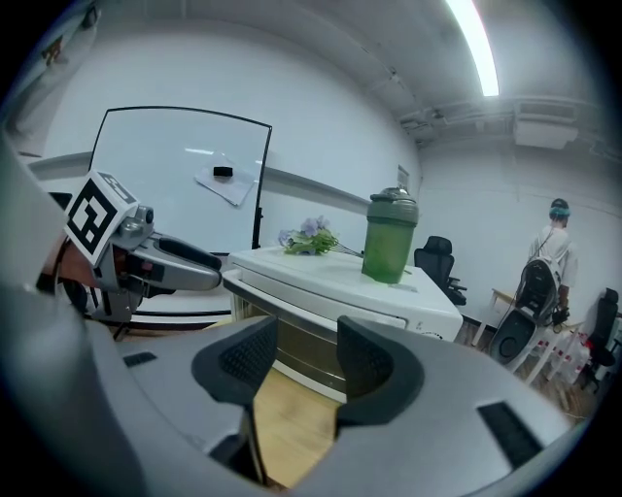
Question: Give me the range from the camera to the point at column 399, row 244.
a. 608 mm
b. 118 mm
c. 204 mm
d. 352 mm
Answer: c

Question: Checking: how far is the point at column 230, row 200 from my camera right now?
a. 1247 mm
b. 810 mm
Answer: b

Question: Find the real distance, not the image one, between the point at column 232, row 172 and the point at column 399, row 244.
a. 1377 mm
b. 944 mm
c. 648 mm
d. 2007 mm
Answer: b

